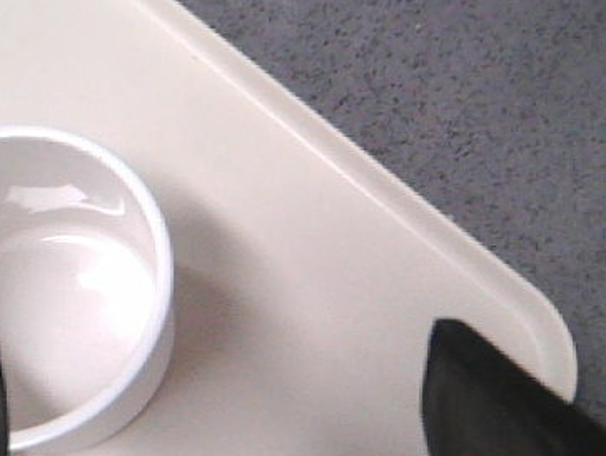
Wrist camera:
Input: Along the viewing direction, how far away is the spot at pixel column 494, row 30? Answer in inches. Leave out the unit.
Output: 14.7
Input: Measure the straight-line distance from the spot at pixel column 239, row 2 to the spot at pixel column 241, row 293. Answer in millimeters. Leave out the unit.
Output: 134
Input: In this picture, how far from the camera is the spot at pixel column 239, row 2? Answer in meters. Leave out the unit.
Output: 0.365
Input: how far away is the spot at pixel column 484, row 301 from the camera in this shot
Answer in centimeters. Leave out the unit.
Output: 32.8
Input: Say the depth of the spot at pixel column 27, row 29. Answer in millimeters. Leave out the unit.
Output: 348
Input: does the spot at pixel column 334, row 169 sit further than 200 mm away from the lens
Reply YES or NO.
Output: YES
